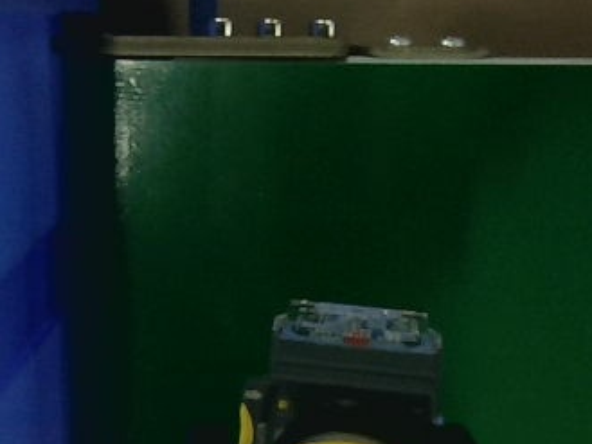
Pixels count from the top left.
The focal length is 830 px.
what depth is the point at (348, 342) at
That's 17 cm.
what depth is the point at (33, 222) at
That's 22 cm.
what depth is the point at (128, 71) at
That's 22 cm.
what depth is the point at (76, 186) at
That's 23 cm.
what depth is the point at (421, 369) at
That's 17 cm.
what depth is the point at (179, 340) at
That's 24 cm.
